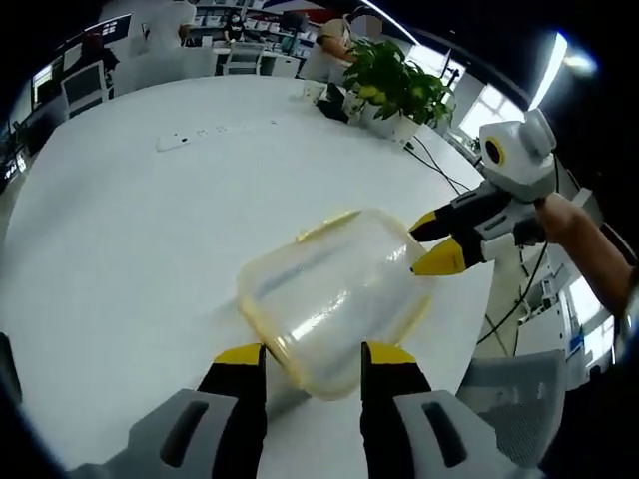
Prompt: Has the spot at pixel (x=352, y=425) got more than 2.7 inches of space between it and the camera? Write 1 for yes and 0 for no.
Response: 1

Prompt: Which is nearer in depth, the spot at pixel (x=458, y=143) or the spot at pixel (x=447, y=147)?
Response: The spot at pixel (x=447, y=147)

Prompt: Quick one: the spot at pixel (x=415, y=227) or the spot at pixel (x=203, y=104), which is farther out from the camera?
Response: The spot at pixel (x=203, y=104)

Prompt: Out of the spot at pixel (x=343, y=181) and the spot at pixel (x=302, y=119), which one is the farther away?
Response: The spot at pixel (x=302, y=119)

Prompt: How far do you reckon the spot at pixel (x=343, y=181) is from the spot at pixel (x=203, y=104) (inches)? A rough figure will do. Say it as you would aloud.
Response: Seventeen inches

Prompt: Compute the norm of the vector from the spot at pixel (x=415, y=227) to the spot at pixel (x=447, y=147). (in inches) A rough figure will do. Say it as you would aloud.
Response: Fifty-six inches

